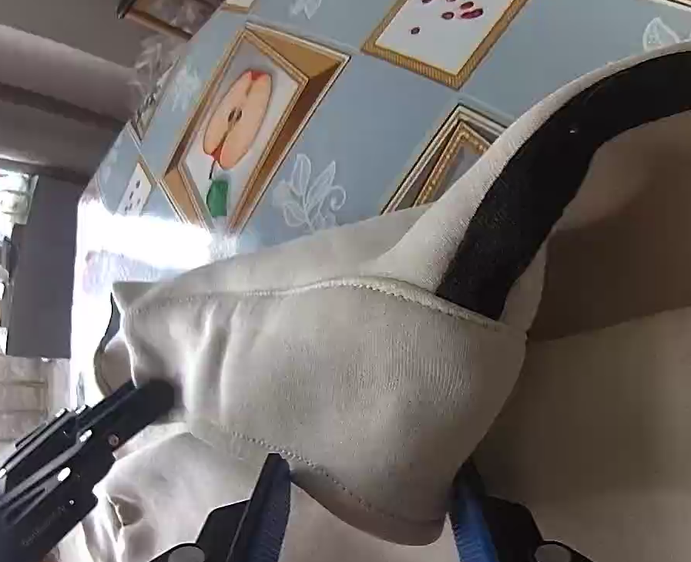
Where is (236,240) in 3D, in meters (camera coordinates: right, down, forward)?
(-0.058, -0.022, 0.246)

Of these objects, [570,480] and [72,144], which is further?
[72,144]

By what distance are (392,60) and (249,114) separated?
0.103 metres

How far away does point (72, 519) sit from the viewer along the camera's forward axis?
0.156m

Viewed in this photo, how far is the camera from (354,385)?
110 millimetres

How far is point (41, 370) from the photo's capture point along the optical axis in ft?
6.813

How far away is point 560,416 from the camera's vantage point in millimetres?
105

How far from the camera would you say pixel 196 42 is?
1.148 feet

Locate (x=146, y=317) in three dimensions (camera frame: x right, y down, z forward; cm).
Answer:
(-9.3, 1.5, 20.9)

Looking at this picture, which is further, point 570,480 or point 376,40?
point 376,40

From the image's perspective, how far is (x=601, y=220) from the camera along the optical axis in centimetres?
11.3

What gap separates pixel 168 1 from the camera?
1.343 metres

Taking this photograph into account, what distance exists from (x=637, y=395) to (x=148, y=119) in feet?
1.373

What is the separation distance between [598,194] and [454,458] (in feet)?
0.262

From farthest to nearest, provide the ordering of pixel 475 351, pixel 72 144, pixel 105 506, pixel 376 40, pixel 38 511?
pixel 72 144
pixel 105 506
pixel 376 40
pixel 38 511
pixel 475 351

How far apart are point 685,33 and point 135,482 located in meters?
0.332

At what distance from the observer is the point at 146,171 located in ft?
1.178

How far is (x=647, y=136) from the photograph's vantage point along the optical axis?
4.24 inches

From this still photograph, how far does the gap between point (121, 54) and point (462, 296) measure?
1.638 m

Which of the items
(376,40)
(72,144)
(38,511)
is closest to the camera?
(38,511)

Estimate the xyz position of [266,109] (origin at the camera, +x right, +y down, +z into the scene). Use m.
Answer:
(-0.045, -0.098, 0.254)

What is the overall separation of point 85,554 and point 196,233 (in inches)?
10.22
